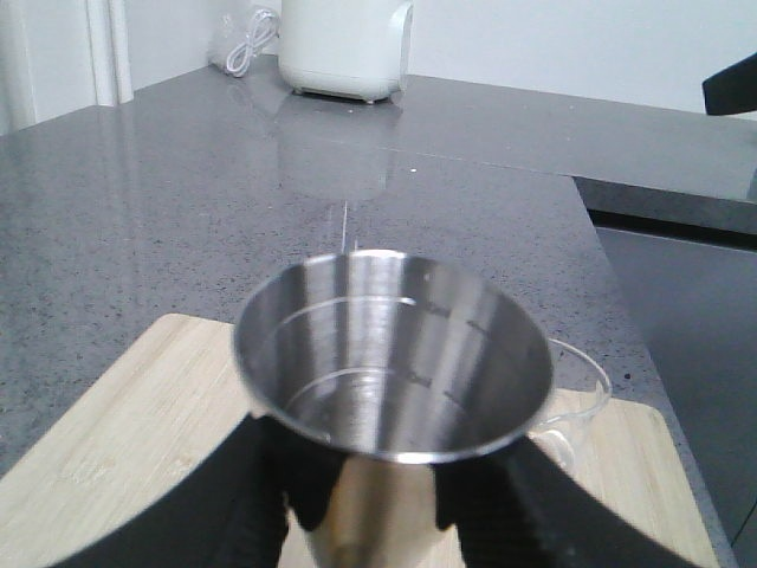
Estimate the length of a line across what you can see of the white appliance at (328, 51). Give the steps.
Physical size: about 20.3 cm
Edges: (279, 51), (407, 51)
Size in pixels = 407 - 279 = 128 px
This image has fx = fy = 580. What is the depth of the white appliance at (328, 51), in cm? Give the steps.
Depth = focal length * physical size / size in pixels = 580 * 20.3 / 128 = 92.0 cm
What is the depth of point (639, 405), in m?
0.308
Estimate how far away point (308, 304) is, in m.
0.102
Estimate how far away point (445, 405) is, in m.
0.106
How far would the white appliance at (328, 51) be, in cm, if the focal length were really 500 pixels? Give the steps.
Depth = focal length * physical size / size in pixels = 500 * 20.3 / 128 = 79.3 cm
